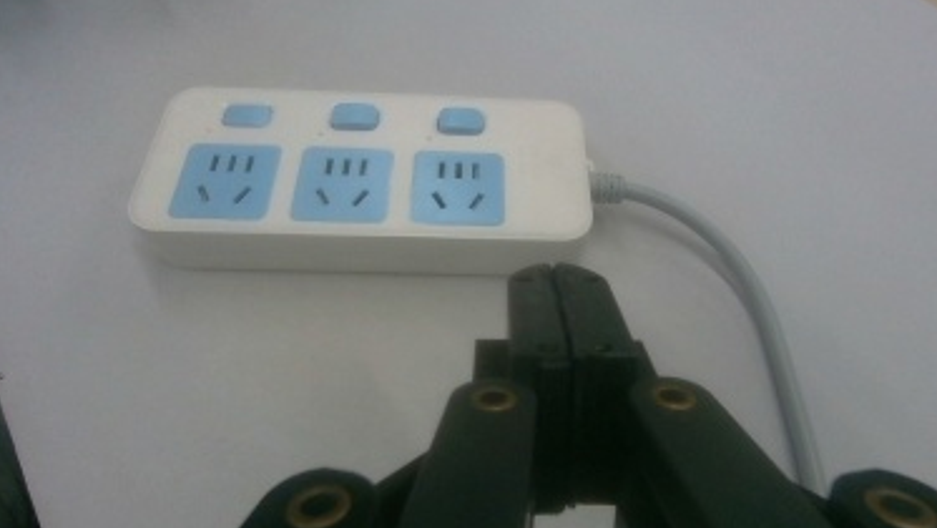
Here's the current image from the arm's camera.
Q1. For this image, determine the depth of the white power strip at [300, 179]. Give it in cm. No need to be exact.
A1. Maybe 20 cm.

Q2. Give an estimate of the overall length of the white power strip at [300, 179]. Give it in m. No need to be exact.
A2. About 0.16 m, I think.

